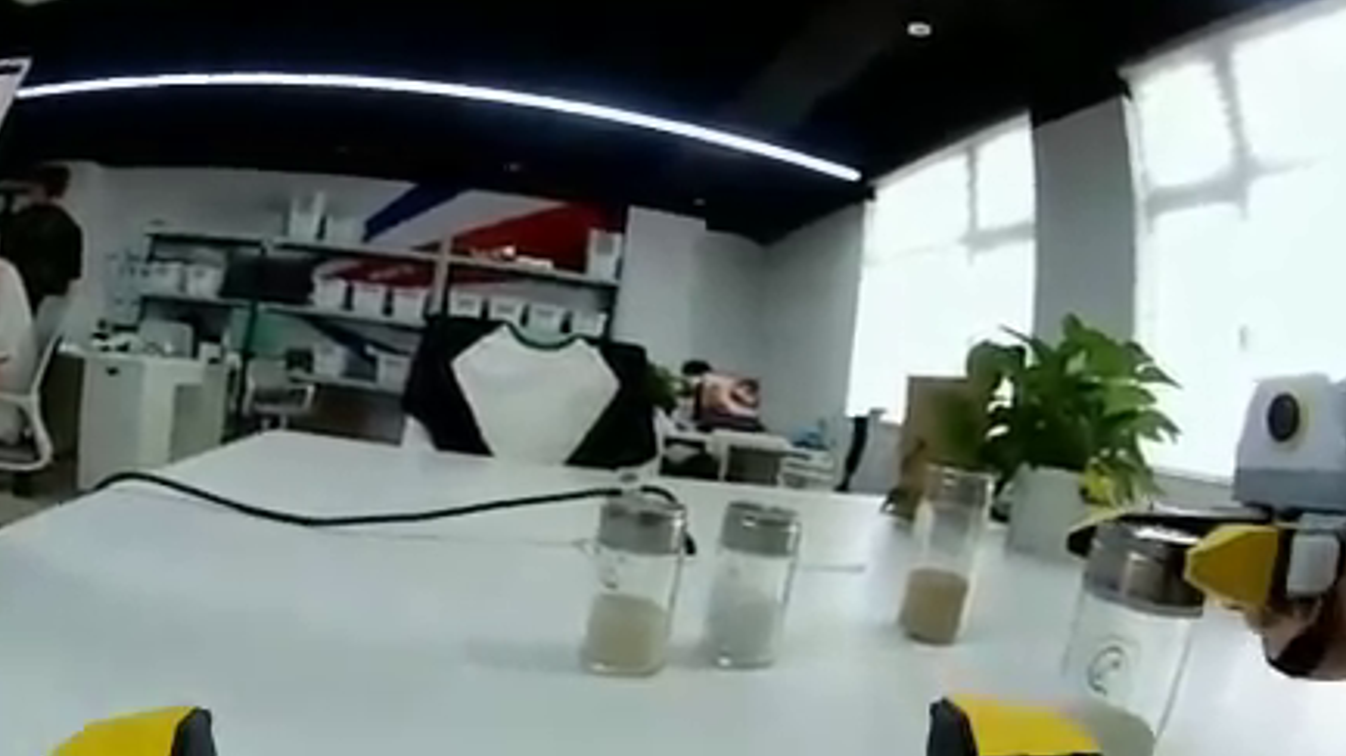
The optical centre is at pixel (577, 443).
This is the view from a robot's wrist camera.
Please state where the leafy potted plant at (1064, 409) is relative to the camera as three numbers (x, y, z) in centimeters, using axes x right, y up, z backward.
[70.9, 2.5, -76.1]
